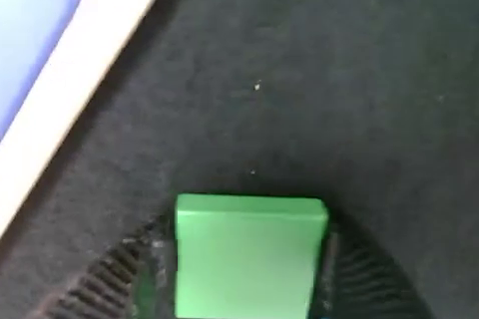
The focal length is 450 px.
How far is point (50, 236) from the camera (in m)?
0.122
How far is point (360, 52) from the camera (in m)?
0.096
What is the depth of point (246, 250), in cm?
11.1
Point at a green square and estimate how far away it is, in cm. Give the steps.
Position in the image: (247, 249)
Edge pixels: (177, 255), (317, 261)
Span in pixels = sqrt((317 - 177)^2 + (261 - 255)^2) = 140 px
Real span ≈ 3.4 cm
Depth = focal length * real span / span in pixels = 450 * 3.4 / 140 = 10.9 cm
